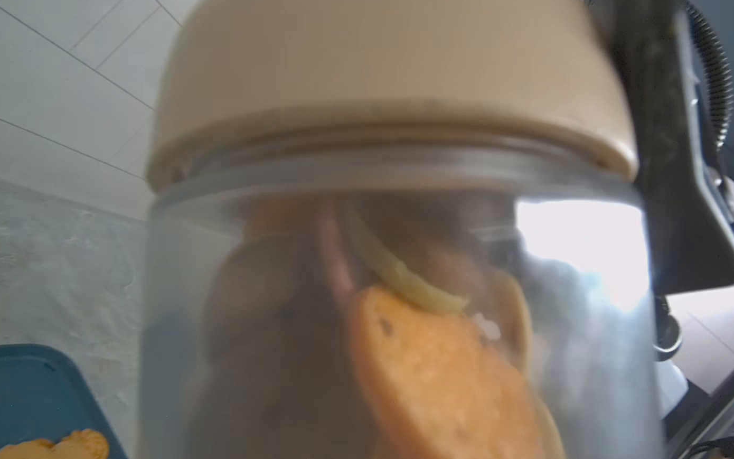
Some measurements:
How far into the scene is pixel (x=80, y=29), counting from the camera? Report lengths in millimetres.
500
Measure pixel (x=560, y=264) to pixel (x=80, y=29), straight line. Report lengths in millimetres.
645
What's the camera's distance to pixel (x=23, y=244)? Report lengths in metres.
0.484
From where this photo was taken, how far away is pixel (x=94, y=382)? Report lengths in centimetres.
41.5
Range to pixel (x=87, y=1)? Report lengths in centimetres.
48.4
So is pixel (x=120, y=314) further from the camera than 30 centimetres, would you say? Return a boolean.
True
